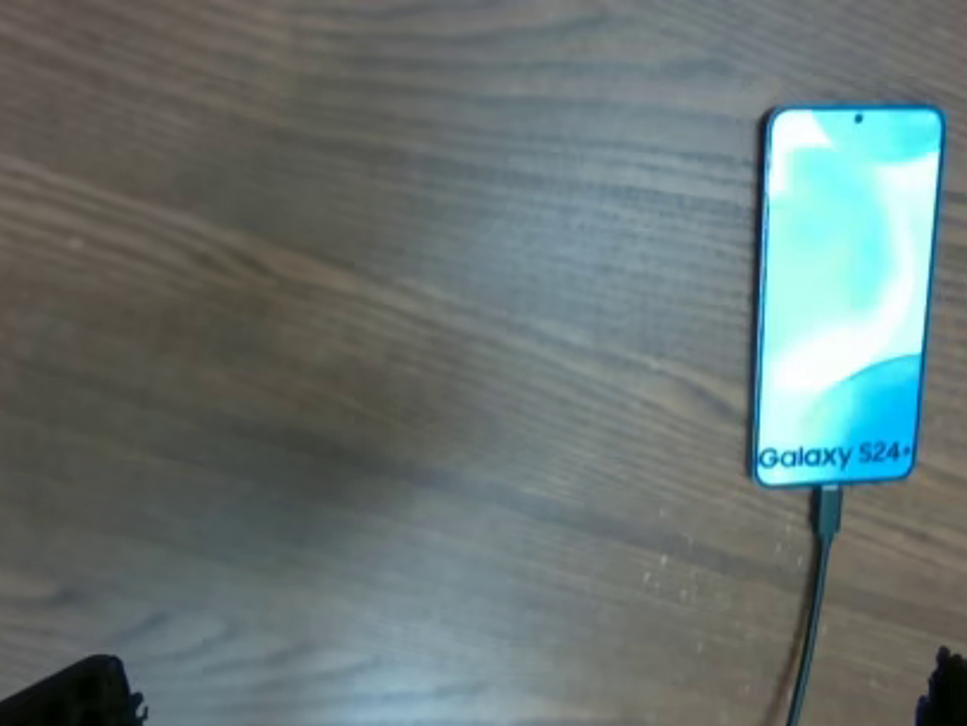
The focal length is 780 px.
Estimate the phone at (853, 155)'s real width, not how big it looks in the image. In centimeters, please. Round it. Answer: ~7 centimeters
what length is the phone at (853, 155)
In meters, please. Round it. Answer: ~0.16 meters
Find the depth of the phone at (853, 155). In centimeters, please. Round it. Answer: ~31 centimeters
